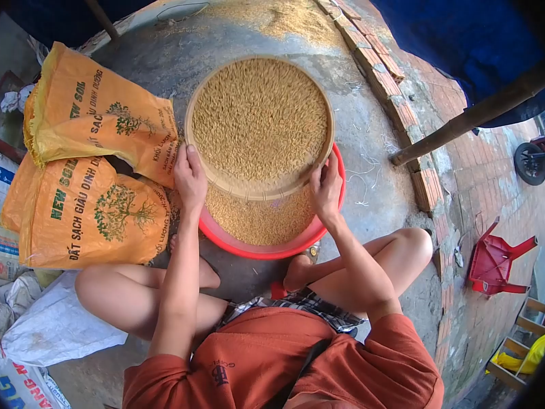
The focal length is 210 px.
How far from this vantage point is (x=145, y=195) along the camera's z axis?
1.678 feet

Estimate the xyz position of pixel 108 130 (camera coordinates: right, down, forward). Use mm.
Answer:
(-411, -188, 382)

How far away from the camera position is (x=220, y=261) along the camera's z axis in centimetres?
66.4

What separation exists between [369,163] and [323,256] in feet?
1.324

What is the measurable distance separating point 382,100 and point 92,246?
1.184 meters

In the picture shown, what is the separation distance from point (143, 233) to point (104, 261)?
149 mm

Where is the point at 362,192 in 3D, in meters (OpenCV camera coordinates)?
(0.339, -0.046, 0.738)

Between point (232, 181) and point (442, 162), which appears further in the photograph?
point (442, 162)

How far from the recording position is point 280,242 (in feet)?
2.106

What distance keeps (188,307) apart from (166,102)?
2.520 ft

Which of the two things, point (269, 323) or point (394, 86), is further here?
point (394, 86)

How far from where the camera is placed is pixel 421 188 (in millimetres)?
702

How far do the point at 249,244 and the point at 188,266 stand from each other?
0.287 m

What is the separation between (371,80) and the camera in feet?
2.607

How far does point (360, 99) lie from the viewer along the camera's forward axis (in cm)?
80.4

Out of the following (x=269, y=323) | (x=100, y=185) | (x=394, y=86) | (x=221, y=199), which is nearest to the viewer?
(x=269, y=323)

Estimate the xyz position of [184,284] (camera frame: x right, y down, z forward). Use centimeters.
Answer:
(-15.5, 14.5, 33.1)

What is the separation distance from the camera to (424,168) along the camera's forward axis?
68.7 centimetres

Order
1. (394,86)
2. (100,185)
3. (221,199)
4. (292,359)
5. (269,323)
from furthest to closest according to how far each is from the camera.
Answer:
1. (394,86)
2. (221,199)
3. (100,185)
4. (269,323)
5. (292,359)

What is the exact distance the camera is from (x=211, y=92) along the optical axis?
315 millimetres

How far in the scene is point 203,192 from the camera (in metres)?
0.363

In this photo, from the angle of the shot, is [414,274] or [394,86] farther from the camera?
[394,86]

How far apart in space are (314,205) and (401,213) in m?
0.569
